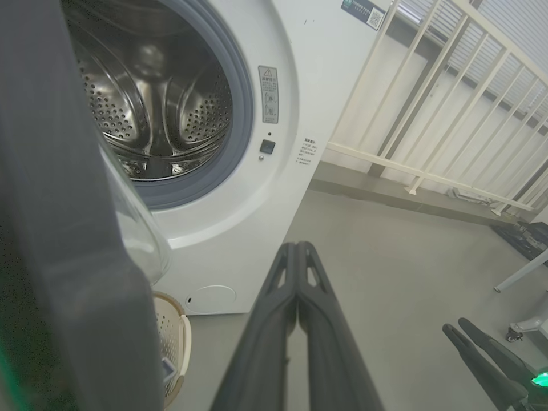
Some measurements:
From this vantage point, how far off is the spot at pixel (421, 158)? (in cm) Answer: 167.7 centimetres from the camera.
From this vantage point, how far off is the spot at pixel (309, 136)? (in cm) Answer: 44.1 centimetres from the camera.
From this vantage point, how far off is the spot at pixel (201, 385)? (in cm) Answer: 55.6 centimetres from the camera.
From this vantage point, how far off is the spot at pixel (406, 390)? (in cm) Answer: 70.6 centimetres from the camera.
